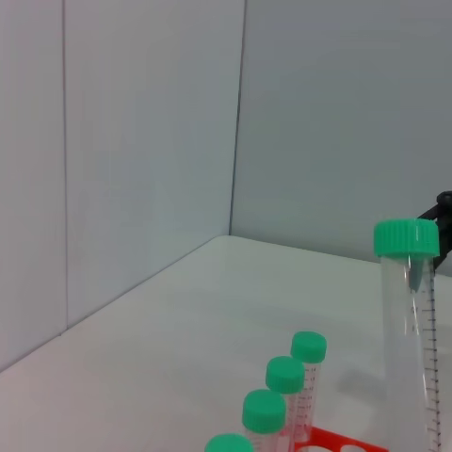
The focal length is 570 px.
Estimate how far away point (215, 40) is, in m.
0.739
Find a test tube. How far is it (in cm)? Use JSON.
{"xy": [264, 410], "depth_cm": 26.6}
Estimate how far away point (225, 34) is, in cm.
76.7
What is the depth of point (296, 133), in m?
0.849
